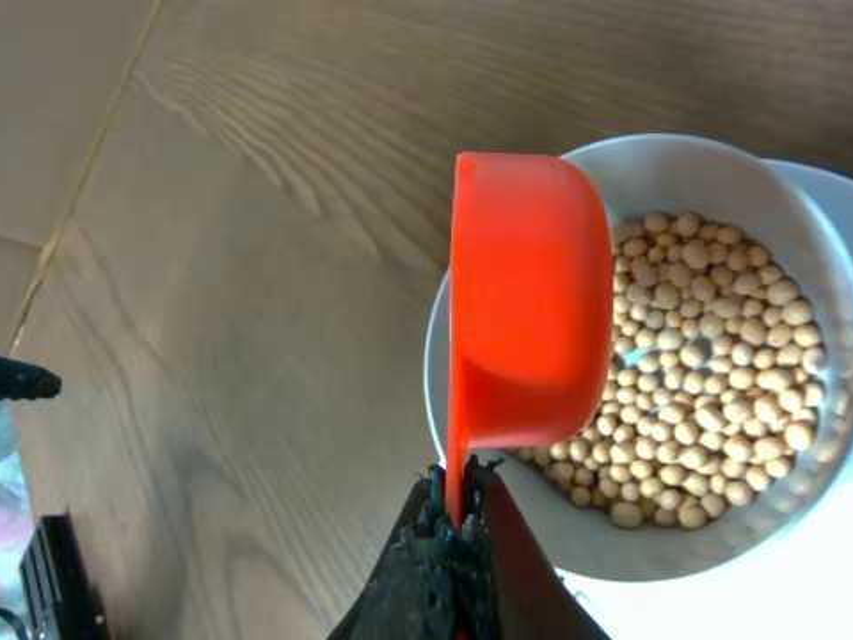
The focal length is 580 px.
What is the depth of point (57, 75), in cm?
68.8
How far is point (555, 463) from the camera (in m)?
0.183
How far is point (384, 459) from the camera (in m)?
0.307
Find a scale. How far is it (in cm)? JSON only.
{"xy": [845, 576], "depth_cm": 14.8}
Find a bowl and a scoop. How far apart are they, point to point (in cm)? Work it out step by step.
Bowl: at (654, 171), depth ≈ 16.5 cm
Scoop: at (532, 258), depth ≈ 10.0 cm
Difference in the image plane ≈ 5.5 cm
Depth difference = 16.5 - 10.0 = 6.5 cm
Distance = √(difference in the image plane² + depth difference²) = √(5.5² + 6.5²) = 8.5 cm
